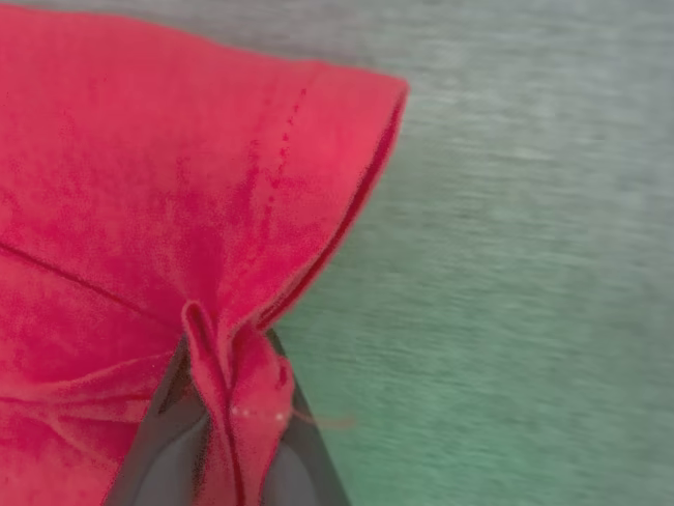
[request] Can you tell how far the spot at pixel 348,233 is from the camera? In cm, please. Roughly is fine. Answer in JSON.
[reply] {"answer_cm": 10}
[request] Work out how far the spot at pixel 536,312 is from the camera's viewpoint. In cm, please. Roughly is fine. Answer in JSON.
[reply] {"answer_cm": 10}
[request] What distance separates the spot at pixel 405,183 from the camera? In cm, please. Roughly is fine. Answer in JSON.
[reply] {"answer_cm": 10}
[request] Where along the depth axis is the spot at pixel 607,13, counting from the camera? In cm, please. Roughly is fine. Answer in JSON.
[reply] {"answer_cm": 10}
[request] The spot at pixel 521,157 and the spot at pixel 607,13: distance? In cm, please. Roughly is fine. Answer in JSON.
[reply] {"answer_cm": 3}
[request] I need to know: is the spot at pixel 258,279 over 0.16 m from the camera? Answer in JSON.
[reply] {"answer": false}
